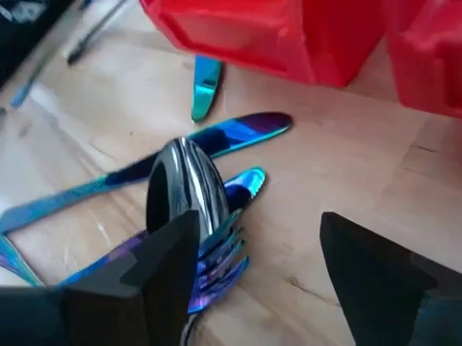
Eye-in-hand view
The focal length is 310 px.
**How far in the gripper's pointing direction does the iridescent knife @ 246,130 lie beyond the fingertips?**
4.9 centimetres.

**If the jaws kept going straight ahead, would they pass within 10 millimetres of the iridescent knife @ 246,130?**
No.

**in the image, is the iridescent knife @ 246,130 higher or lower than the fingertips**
Higher.

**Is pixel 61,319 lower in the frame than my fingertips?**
Yes.

